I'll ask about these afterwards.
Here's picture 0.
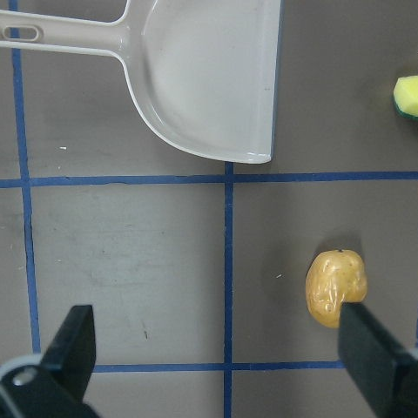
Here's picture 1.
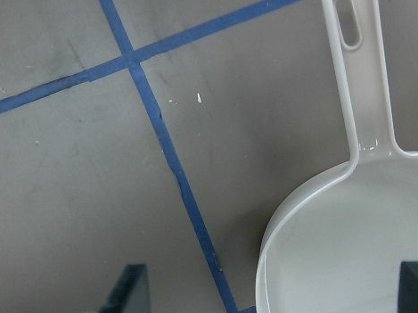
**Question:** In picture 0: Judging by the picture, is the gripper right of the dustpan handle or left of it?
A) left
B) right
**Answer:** B)

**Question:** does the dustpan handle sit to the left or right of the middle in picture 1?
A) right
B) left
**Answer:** A)

